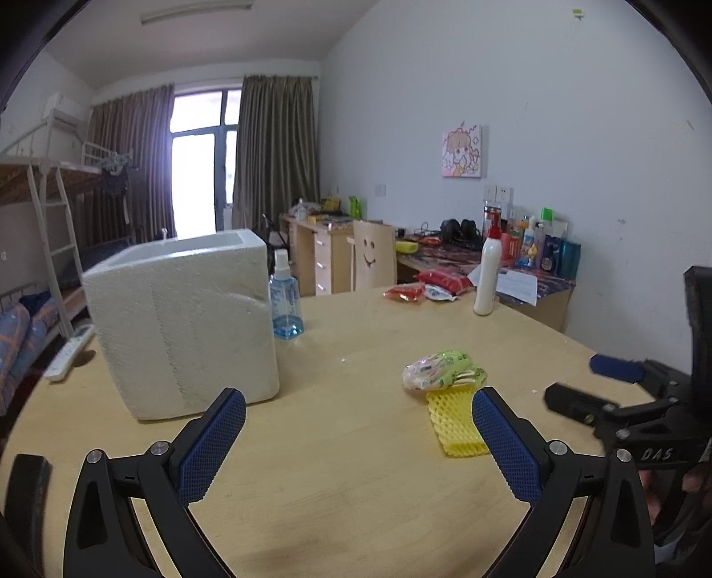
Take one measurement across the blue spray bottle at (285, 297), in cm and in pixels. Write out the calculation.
Actual size ~ 12.6 cm
Edge pixels: (281, 252), (289, 339)
Size in pixels = sqrt((289 - 281)**2 + (339 - 252)**2) = 87 px
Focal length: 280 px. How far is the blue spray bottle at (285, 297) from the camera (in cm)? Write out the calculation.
Depth = focal length * actual size / size in pixels = 280 * 12.6 / 87 = 40.6 cm
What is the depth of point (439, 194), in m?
1.472
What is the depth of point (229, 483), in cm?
16.9
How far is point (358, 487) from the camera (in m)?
0.180
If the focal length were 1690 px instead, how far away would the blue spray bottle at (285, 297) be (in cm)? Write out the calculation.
Depth = focal length * actual size / size in pixels = 1690 * 12.6 / 87 = 244.8 cm
